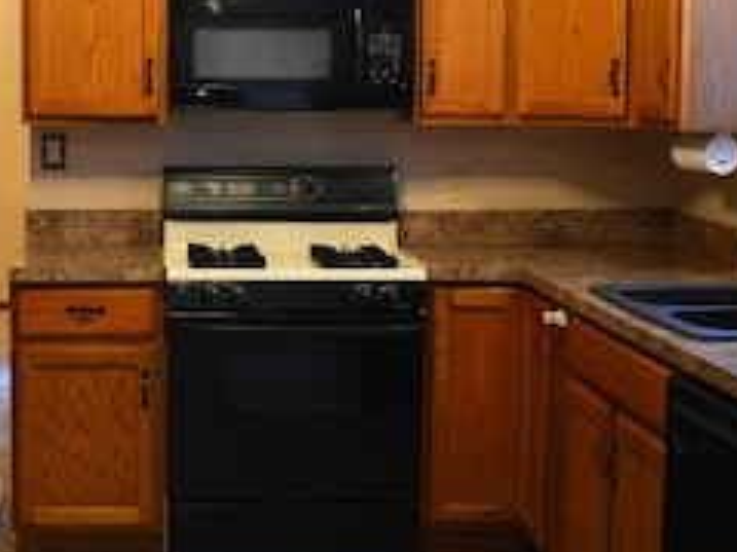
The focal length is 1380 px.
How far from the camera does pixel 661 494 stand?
3089 millimetres

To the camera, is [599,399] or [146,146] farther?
[146,146]

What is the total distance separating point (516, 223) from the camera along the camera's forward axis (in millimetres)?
4695

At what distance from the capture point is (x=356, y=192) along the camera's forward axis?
4496mm

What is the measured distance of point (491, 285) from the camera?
161 inches

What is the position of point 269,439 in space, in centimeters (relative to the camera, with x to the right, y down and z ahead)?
(-28, 46, 397)

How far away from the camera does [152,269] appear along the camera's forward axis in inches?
155

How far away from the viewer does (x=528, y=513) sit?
4.10 metres

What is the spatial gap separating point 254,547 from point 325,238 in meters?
1.02

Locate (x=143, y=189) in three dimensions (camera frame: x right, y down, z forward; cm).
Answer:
(-74, -28, 449)

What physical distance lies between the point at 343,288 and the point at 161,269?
20.6 inches

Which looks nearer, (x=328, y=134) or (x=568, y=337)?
(x=568, y=337)

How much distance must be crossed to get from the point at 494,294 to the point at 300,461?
2.41 ft

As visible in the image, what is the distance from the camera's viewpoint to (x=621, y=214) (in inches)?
186

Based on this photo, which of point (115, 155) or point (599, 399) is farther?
point (115, 155)

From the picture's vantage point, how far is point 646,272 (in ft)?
13.5

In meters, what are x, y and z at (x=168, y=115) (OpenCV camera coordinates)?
(-0.63, -0.50, 4.29)

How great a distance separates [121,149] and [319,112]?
66 centimetres

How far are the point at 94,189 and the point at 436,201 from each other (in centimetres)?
113

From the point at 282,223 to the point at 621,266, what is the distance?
3.39ft

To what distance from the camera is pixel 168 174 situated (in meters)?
4.42
